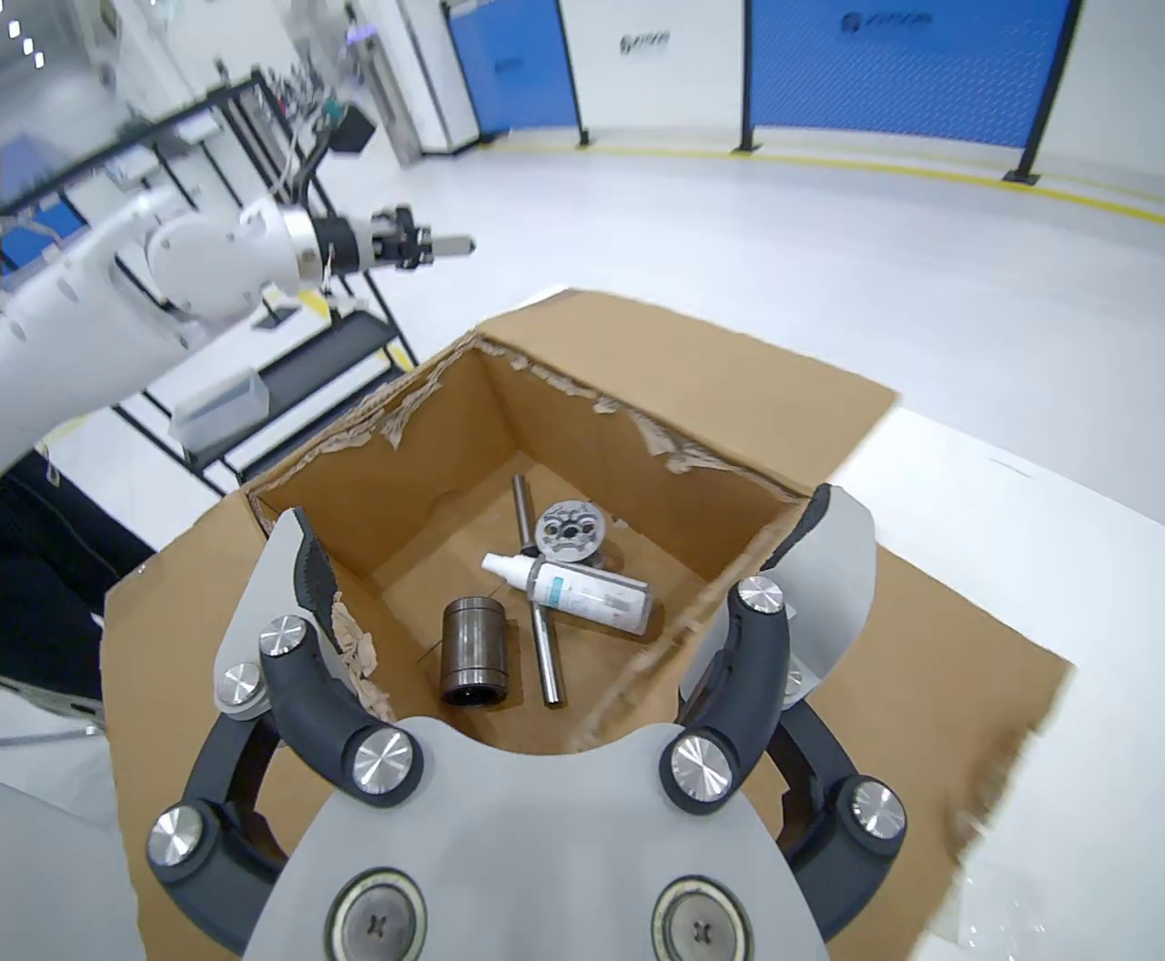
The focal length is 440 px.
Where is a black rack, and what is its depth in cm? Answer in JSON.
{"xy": [300, 365], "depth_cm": 139.1}
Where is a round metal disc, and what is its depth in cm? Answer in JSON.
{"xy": [569, 530], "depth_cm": 36.7}
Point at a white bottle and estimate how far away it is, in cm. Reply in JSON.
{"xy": [584, 592], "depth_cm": 33.2}
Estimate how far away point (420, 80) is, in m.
3.768
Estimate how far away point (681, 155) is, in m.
2.803
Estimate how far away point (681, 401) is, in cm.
27.5
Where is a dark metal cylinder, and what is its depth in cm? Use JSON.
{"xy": [471, 652], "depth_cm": 32.4}
